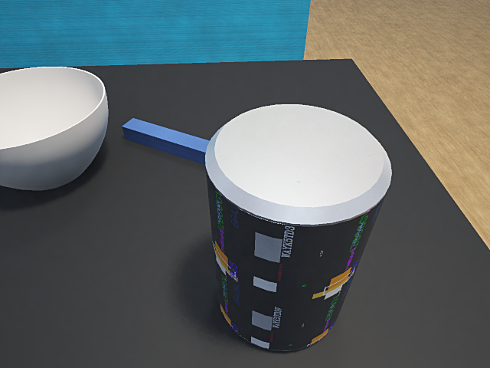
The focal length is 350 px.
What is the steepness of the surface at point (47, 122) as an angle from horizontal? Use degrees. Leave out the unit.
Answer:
54
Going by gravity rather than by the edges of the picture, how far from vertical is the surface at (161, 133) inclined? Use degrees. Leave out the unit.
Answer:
89
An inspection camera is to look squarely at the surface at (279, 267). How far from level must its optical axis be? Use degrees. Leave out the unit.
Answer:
0
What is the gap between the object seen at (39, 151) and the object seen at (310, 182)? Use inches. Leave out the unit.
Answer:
4.9
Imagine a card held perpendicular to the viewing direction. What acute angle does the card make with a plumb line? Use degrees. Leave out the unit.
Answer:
43
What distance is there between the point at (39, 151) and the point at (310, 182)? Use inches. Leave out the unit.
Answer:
7.4
